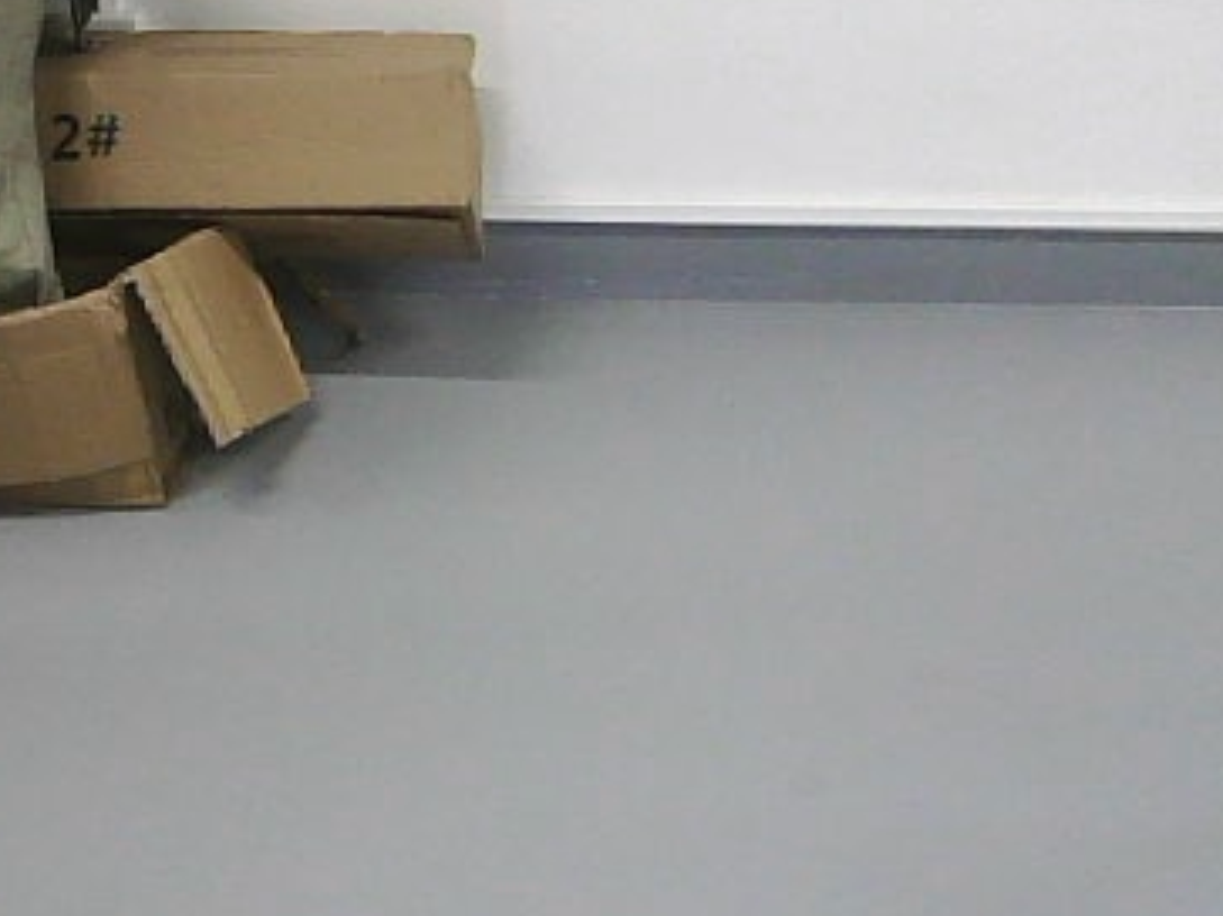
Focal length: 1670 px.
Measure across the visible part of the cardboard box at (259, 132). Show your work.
Real span ≈ 27.8 cm
Edges: (259, 31), (259, 250)
Span in the image = 250 − 31 = 219 px
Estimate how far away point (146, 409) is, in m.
1.838
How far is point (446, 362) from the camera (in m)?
2.166
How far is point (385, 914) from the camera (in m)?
1.390
